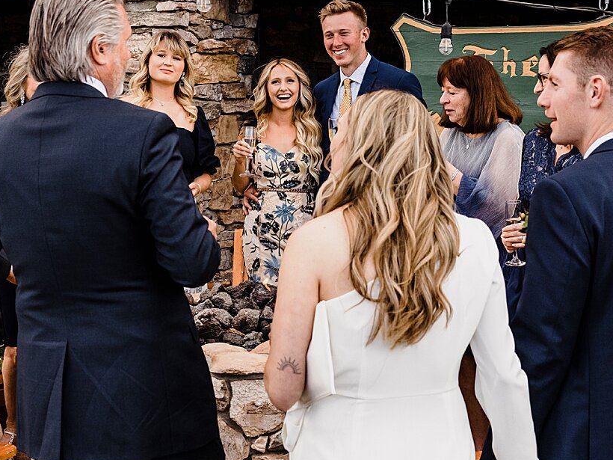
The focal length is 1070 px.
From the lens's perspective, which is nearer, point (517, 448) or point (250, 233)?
point (517, 448)

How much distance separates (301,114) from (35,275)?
3.17 metres

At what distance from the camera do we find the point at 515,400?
2583mm

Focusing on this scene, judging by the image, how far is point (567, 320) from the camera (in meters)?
2.58

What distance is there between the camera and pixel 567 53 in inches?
107

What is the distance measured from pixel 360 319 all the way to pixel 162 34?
3271 mm

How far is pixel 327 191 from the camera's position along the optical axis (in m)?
2.55

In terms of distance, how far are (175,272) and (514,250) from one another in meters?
2.01

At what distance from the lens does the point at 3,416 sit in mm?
5366

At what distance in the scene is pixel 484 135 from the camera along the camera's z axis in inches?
197

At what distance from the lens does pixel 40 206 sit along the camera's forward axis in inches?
100.0

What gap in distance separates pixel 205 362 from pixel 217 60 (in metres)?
5.09

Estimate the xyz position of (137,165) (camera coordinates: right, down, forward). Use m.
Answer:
(-0.40, -0.15, 2.51)

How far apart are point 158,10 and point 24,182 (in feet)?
16.5

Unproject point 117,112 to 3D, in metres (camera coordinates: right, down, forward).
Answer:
(-0.46, -0.29, 2.56)

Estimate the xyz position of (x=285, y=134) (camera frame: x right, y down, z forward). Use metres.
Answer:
(-0.11, -0.50, 5.59)

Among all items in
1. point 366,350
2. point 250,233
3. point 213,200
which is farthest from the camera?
point 213,200

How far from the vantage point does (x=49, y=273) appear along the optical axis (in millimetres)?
2577

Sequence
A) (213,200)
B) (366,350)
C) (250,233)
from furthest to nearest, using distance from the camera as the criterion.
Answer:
(213,200) > (250,233) > (366,350)

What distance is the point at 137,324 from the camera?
8.59 feet

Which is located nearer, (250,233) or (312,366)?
(312,366)

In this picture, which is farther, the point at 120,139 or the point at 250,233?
the point at 250,233

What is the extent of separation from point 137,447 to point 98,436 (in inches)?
4.0
